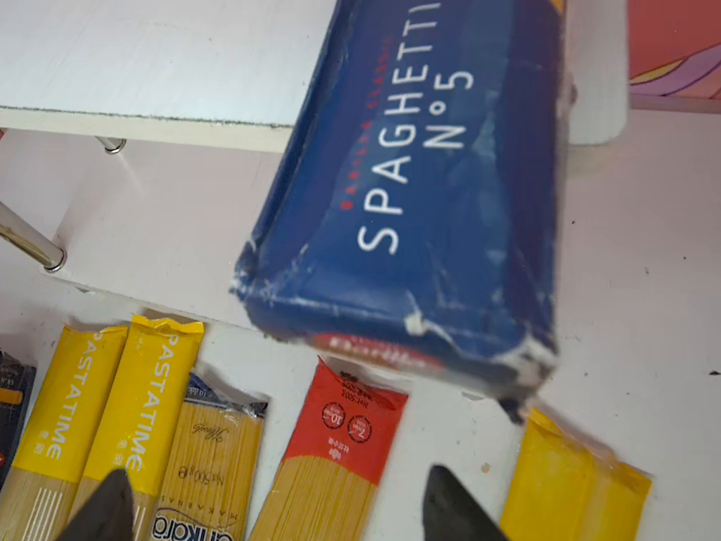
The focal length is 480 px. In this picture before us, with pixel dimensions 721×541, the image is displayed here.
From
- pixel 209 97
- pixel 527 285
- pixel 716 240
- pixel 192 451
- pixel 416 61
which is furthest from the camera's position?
pixel 716 240

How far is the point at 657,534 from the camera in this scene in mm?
429

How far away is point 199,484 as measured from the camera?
440 millimetres

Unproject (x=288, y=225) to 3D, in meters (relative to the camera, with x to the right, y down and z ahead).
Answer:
(-0.018, -0.010, 0.115)

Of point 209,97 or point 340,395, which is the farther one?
point 340,395

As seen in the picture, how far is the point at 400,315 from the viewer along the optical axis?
100 mm

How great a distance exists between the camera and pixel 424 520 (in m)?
0.104

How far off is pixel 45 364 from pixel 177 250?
0.221 meters

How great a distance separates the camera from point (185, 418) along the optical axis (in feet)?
1.525

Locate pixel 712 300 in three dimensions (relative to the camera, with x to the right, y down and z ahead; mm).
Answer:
(295, 20, 490)

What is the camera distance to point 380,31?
0.132 metres

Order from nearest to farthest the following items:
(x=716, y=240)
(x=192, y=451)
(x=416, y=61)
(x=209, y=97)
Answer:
(x=416, y=61)
(x=209, y=97)
(x=192, y=451)
(x=716, y=240)

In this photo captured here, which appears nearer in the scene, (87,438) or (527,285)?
(527,285)

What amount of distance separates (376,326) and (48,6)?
265 mm

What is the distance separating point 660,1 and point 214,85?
500 millimetres

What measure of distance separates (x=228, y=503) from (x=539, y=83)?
0.430m

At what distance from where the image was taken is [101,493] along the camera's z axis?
0.082 m

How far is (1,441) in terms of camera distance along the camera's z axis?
470mm

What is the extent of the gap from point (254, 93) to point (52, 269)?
0.452 meters

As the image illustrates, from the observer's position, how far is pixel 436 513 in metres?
0.094

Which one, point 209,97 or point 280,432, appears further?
point 280,432

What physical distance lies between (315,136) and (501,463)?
1.302 feet

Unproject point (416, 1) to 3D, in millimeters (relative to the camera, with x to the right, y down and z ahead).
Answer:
(14, -70, 132)
